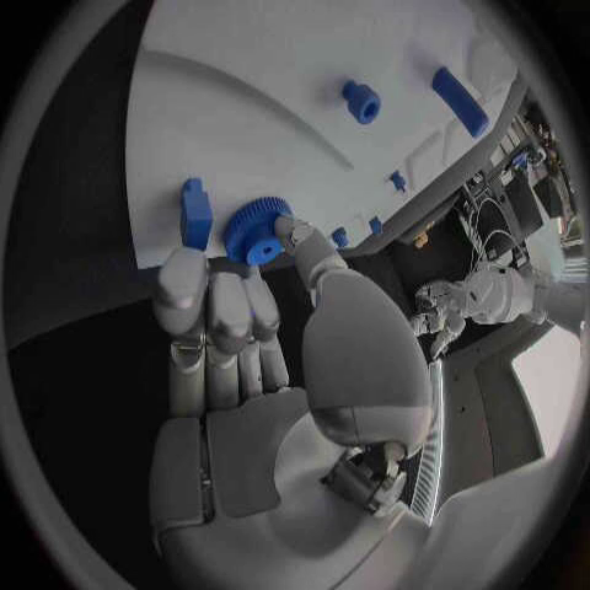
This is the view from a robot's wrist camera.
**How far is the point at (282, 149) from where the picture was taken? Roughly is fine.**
83 millimetres.

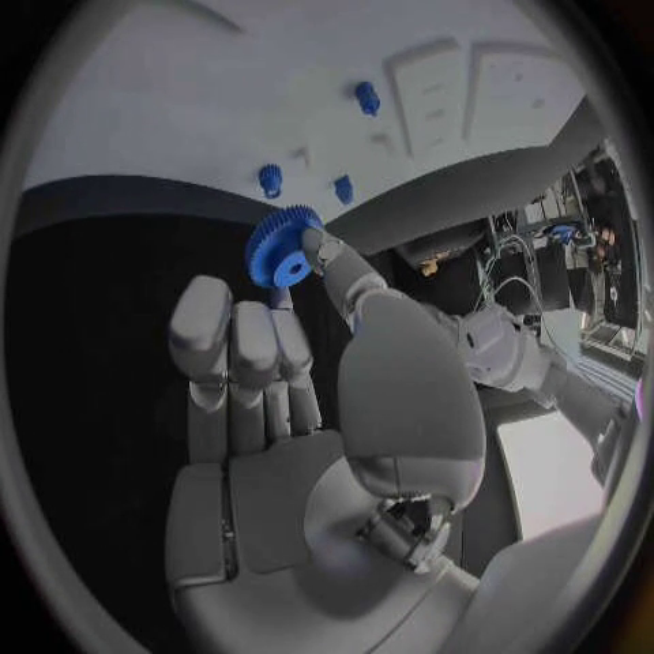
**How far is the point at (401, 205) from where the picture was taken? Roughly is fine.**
301 millimetres.

